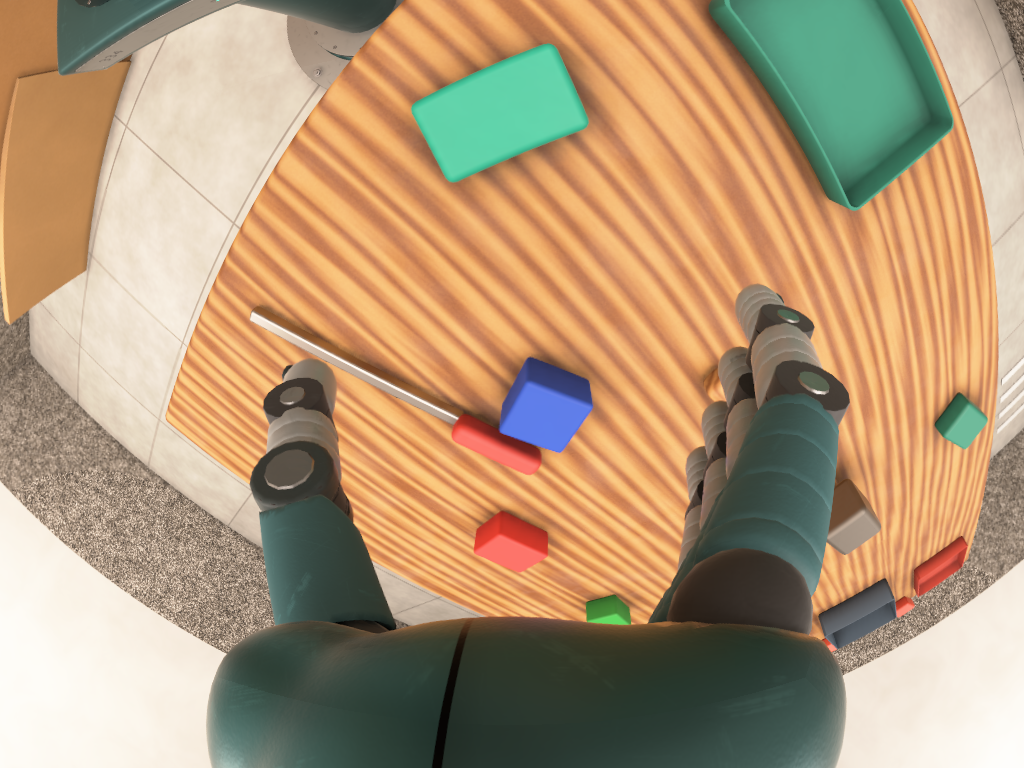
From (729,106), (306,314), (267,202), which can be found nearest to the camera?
(729,106)

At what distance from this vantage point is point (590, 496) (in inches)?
18.31

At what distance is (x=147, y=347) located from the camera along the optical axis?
1356mm

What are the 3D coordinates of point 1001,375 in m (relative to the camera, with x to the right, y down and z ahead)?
(2.480, -0.043, 1.177)

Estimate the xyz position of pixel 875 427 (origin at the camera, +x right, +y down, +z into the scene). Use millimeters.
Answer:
(435, 52, 391)

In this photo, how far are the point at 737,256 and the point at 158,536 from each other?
105.23 inches

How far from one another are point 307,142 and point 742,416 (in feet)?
1.065

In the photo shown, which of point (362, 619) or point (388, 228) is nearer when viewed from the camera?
point (362, 619)

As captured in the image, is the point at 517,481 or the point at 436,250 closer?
the point at 436,250

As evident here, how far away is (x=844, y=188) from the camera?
24.8 cm

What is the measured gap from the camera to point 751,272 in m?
0.304

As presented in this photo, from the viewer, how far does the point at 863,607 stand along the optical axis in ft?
2.064

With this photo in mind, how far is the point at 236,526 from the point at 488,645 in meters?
2.693

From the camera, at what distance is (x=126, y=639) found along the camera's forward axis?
1241 millimetres

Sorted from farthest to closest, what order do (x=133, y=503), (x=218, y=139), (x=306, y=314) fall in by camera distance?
(x=133, y=503) → (x=218, y=139) → (x=306, y=314)

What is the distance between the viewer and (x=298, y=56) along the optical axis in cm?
76.4

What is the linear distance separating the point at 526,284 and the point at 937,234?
0.406 meters

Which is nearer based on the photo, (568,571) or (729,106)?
(729,106)

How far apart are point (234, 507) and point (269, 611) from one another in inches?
25.12

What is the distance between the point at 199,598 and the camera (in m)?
1.691

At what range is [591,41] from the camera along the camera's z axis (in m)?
0.218

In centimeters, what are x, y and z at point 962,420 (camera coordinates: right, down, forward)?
(58.0, 4.7, 34.1)

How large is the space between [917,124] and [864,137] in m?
0.069
